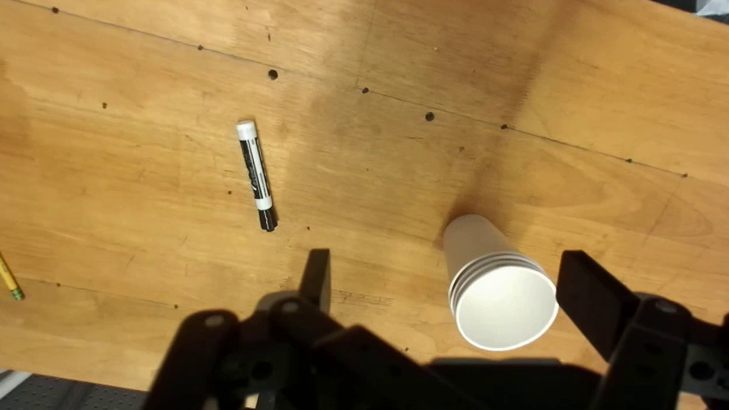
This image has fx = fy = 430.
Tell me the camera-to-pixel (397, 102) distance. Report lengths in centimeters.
Around 42.3 centimeters.
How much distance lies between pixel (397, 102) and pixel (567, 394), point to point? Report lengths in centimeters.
Around 36.5 centimeters.
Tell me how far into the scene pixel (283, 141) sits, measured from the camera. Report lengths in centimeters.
Around 43.6 centimeters.
